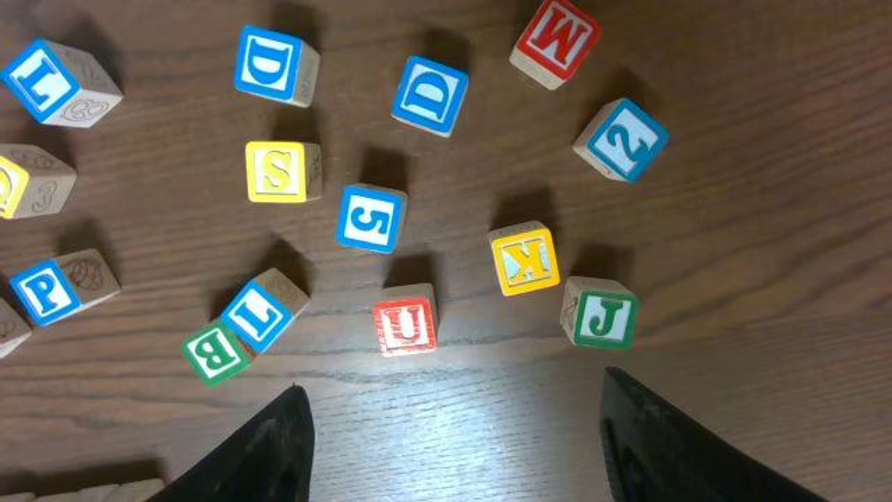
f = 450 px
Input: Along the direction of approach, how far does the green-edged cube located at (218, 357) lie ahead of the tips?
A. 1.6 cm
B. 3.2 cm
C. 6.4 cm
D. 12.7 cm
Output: D
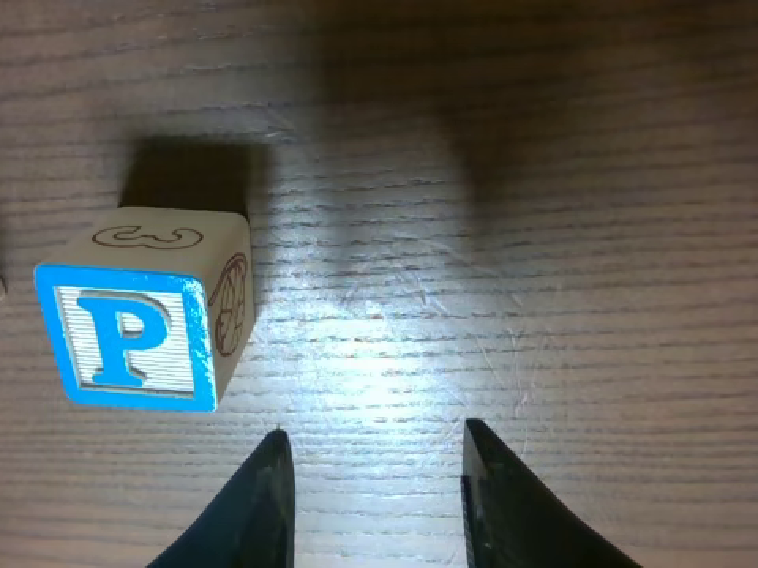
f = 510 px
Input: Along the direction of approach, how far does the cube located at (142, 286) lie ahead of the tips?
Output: 0.6 cm
